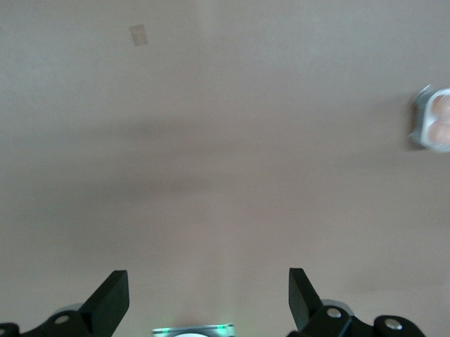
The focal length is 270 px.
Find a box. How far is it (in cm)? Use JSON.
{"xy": [430, 119], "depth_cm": 46.7}
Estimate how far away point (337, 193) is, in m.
0.542
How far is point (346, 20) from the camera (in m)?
0.437
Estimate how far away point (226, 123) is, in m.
0.491
